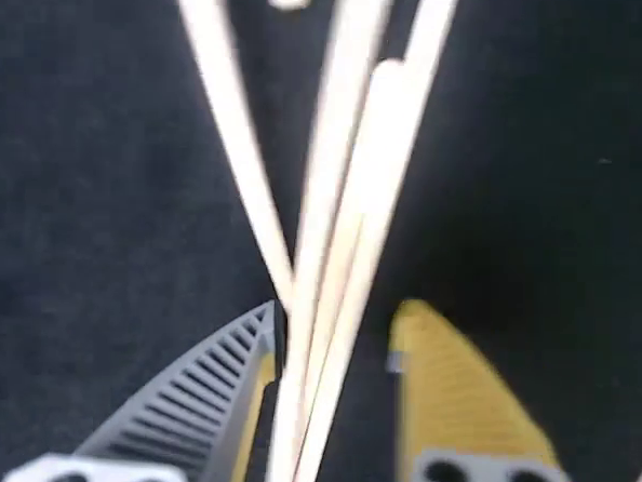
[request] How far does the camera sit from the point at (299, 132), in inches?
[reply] 4.4 inches
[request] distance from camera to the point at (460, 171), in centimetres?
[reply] 11.4 centimetres
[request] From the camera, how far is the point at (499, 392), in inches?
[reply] 3.8 inches
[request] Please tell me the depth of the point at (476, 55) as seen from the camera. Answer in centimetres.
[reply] 10.3 centimetres
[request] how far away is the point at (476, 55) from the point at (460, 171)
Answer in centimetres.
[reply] 2.5 centimetres
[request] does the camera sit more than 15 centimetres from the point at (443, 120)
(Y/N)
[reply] N
